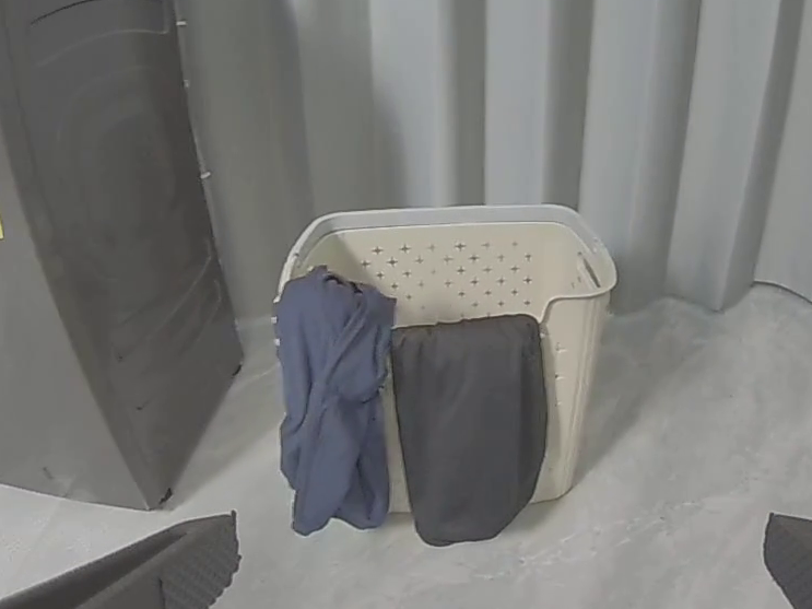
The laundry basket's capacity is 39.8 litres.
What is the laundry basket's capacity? The laundry basket's capacity is 39.8 litres.
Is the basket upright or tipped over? Upright
Need to know the nearer one: the navy garment seen at <334, 401> or the cream laundry basket seen at <530, 276>. navy garment
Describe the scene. A cream laundry basket stands on a pale floor with a blue garment and a dark garment hanging over its front edge. A dark grey appliance-like cabinet is on the left, and a pale corrugated or pleated backdrop is behind. Dark gripper fingers show at the lower corners.
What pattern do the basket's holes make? The holes are small star or cross shapes arranged in neat rows.
